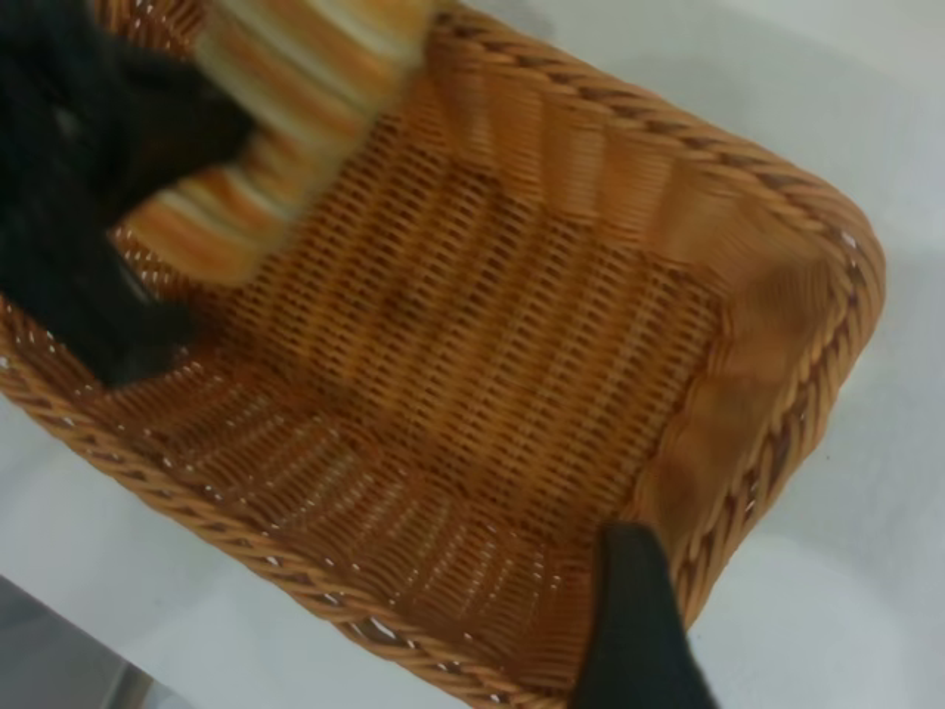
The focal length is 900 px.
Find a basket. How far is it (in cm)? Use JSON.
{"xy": [566, 310], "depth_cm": 36.7}
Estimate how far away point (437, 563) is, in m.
0.34
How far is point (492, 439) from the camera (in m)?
0.38
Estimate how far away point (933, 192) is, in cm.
33.7
